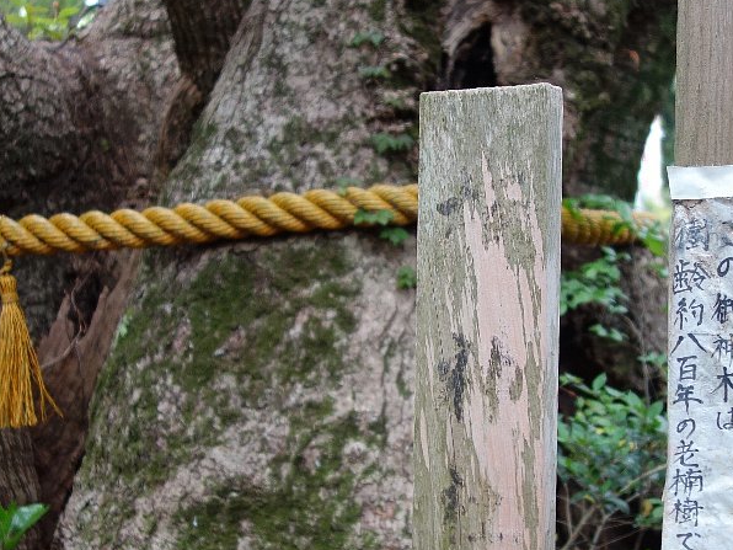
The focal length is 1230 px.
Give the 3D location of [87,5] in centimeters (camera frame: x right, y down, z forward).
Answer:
(-146, -141, 669)

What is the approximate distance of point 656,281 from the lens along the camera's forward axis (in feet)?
12.3

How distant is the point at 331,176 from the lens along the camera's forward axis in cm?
308

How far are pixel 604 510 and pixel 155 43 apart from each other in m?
2.51

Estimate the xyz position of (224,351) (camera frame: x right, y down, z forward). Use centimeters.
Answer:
(-33, 18, 290)

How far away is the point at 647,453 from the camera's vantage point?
9.36ft

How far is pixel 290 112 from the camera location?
10.5 feet

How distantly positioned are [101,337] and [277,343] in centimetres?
123

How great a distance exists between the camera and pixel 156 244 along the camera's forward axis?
291 centimetres

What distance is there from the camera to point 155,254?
322cm

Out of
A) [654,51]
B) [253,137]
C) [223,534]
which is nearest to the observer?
[223,534]

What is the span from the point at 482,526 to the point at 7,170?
286cm

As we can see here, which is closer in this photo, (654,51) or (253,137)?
(253,137)

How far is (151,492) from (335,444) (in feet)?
1.46

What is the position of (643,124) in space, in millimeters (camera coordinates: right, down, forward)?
(854, -462, 3762)

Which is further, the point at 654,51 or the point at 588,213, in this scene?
the point at 654,51

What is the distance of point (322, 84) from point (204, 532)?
3.89ft

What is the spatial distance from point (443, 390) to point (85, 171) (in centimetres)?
301

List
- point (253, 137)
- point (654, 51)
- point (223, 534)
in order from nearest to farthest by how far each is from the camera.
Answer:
point (223, 534), point (253, 137), point (654, 51)

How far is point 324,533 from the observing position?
8.60 ft

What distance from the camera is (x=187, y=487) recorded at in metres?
2.77

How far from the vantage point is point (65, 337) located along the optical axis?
429 centimetres
